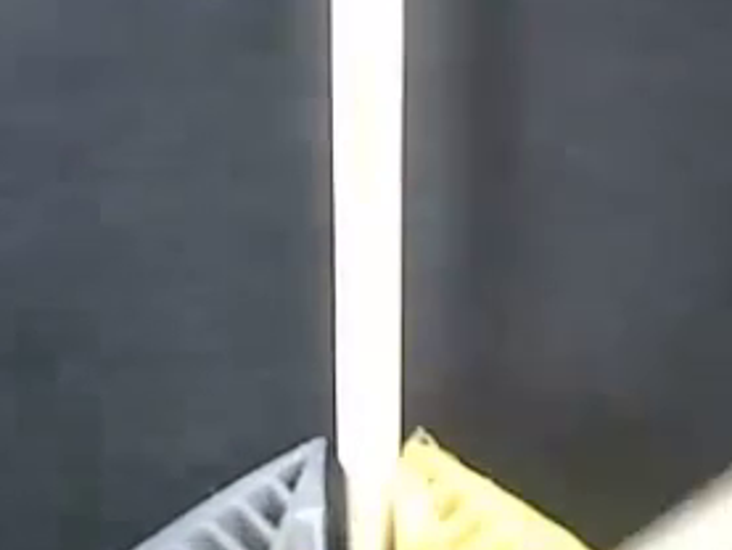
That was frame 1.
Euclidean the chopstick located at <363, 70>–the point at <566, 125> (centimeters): 3
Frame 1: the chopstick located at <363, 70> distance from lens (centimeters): 11
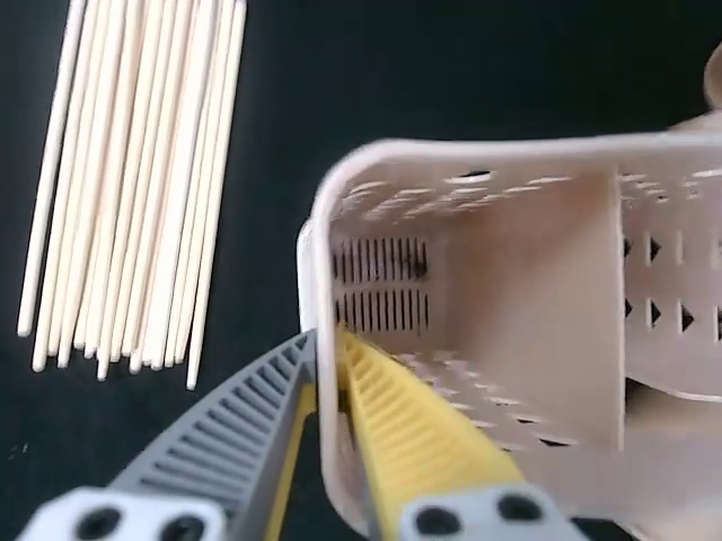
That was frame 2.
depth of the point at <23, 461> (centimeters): 26
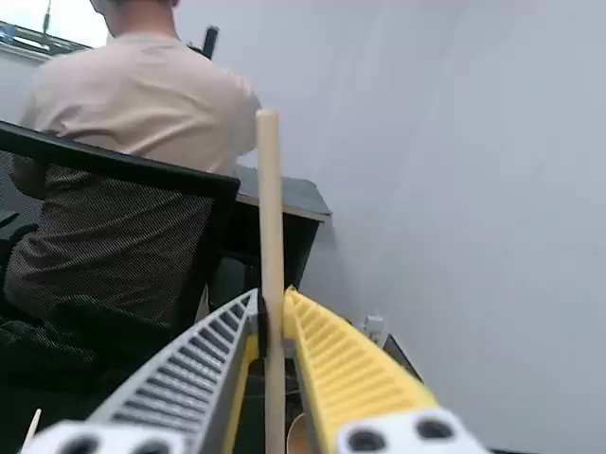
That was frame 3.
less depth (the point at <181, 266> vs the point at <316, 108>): point at <181, 266>
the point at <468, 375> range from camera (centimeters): 100
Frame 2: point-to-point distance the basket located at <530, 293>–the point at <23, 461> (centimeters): 26
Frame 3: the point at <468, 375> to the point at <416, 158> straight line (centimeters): 73
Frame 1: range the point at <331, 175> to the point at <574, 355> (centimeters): 3
